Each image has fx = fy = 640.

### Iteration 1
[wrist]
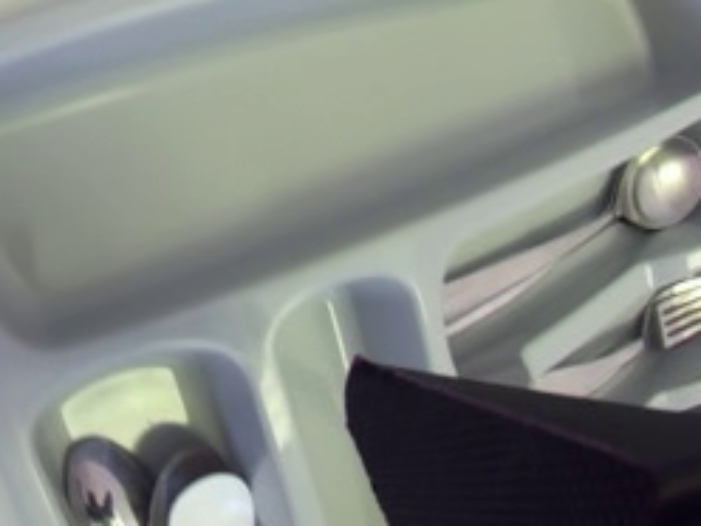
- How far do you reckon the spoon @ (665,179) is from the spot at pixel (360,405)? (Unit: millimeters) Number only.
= 247
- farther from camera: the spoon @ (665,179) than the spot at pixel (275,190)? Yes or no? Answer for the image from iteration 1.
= Yes.
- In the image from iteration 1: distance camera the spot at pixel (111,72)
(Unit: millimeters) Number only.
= 173

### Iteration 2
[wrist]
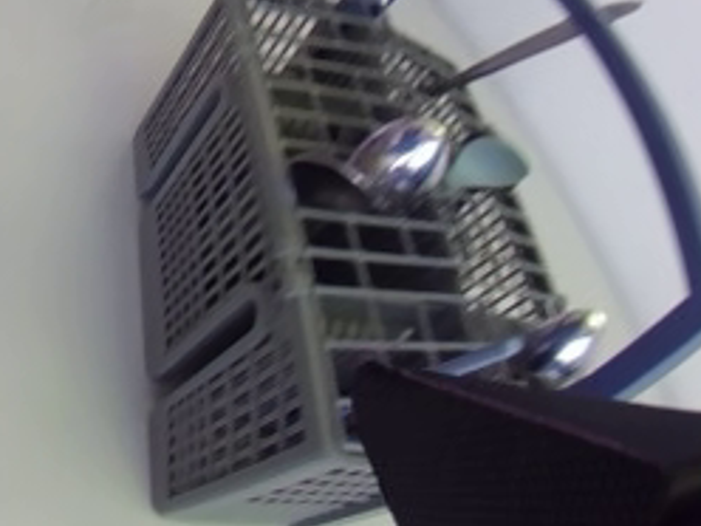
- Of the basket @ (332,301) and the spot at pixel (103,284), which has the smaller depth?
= basket @ (332,301)
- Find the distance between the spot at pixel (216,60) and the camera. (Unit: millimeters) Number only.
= 258
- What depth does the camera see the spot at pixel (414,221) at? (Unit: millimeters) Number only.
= 229

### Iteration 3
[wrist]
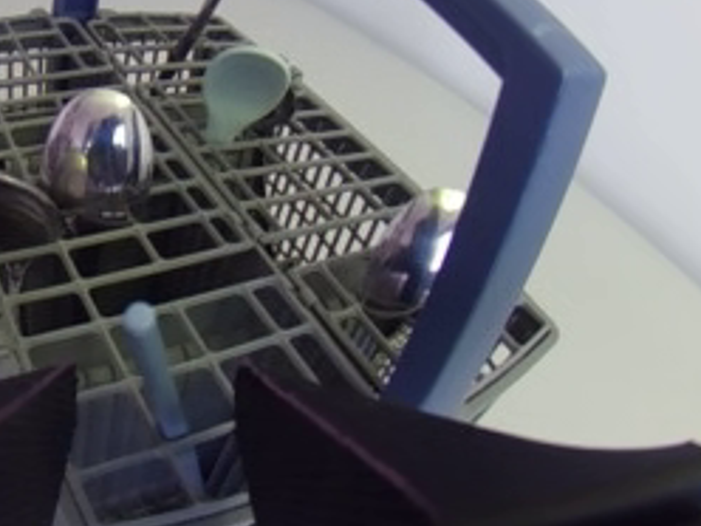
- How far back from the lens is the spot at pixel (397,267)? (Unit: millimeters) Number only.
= 163
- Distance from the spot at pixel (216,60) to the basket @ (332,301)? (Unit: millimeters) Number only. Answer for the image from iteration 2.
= 128

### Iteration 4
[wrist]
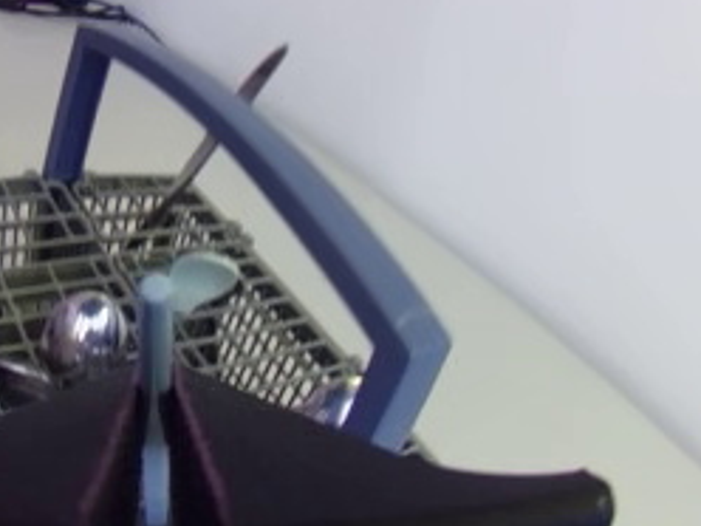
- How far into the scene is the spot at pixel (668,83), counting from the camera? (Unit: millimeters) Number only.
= 514

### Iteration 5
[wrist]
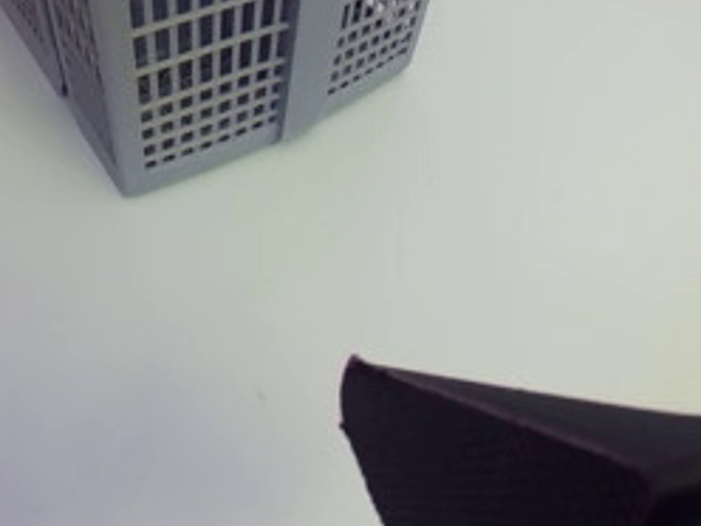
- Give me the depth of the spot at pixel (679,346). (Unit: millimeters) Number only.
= 238
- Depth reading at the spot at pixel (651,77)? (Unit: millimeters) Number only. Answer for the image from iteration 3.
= 511
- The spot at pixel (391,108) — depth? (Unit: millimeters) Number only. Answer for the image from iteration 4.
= 701
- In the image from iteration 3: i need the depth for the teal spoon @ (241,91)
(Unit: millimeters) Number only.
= 185
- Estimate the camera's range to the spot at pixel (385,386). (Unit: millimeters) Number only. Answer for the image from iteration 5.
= 95
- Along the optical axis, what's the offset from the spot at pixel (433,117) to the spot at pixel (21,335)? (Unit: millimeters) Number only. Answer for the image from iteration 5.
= -84
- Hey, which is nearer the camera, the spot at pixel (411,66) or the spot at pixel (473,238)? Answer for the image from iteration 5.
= spot at pixel (473,238)
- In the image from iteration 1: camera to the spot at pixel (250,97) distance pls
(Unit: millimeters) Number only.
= 200
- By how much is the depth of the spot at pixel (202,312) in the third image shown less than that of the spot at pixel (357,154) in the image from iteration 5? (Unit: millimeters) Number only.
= 106
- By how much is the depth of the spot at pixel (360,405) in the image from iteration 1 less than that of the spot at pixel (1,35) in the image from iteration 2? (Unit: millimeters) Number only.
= 210
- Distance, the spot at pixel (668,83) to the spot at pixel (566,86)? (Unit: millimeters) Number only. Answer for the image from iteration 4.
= 103
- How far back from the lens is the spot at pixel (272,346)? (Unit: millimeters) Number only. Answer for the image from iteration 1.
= 162
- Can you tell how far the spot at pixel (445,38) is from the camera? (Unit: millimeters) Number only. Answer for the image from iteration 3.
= 633
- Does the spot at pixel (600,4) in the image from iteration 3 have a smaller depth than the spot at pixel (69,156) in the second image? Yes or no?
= No.
